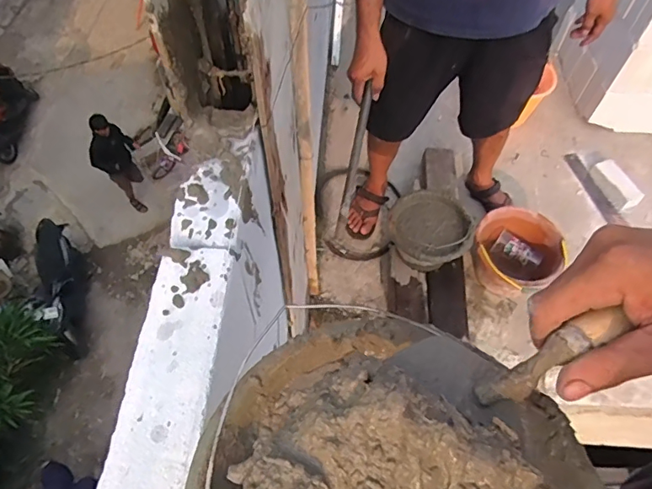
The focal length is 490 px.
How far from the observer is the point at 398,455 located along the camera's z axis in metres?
0.234

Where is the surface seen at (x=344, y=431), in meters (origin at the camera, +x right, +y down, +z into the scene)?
(0.009, 0.089, 0.234)

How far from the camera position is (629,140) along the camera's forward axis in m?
2.181

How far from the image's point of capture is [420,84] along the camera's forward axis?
4.427 ft

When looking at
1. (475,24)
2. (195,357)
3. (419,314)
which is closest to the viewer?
(195,357)

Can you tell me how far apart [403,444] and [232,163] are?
16.15 inches

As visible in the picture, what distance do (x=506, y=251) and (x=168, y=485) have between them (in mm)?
1473

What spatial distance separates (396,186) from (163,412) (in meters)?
1.666

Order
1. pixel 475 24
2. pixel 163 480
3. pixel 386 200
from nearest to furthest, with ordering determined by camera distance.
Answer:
pixel 163 480
pixel 475 24
pixel 386 200

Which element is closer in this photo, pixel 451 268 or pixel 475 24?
pixel 475 24

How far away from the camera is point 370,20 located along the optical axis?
1.037 metres

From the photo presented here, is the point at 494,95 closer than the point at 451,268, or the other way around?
the point at 494,95

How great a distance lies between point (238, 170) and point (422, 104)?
0.974m

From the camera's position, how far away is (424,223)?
1.533 meters

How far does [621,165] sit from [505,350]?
3.283 feet

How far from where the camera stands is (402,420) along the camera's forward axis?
0.232m

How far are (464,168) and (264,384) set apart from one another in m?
1.744

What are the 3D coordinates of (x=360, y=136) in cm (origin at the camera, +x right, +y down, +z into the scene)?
(7.6, -24.1, 108.8)

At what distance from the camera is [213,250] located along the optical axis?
1.667 feet

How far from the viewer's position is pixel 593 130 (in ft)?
7.066

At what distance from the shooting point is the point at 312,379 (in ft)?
1.186

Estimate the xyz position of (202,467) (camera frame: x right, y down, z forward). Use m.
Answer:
(-0.073, 0.132, 0.290)

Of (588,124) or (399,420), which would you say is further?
(588,124)
